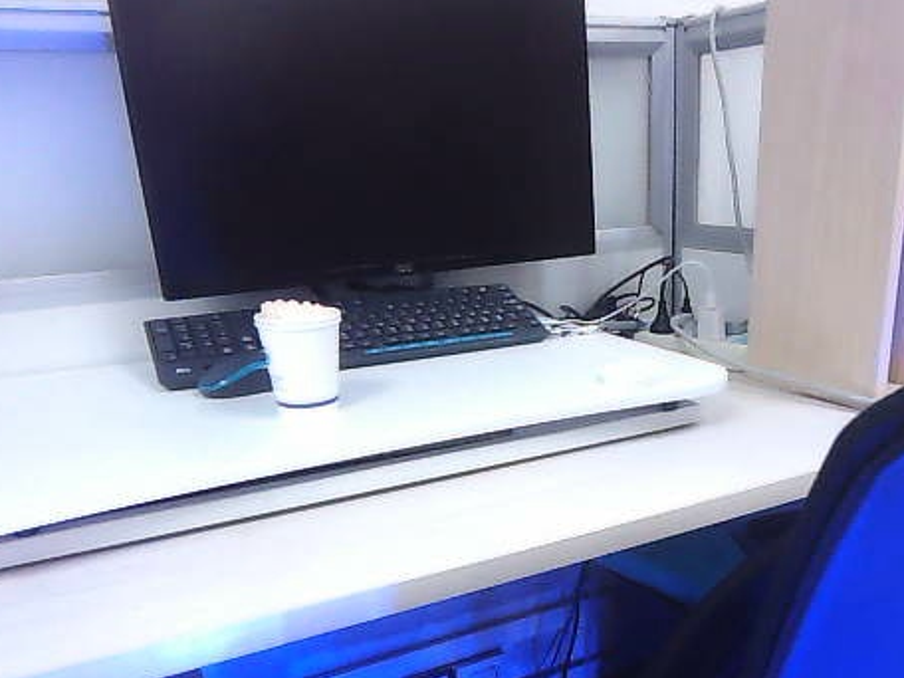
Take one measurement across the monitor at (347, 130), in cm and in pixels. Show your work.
True size ≈ 56.4 cm
Edge pixels: (133, 142), (588, 118)
Size in the image = sqrt((588 - 133)^2 + (142 - 118)^2) = 456 px
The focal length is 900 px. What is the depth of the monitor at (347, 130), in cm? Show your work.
Distance = focal length * true size / size in the image = 900 * 56.4 / 456 = 111.3 cm
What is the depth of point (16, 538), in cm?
68.4
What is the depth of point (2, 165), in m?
1.023
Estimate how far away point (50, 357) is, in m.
1.081
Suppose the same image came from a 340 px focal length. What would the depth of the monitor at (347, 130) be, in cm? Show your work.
Distance = focal length * true size / size in the image = 340 * 56.4 / 456 = 42.1 cm
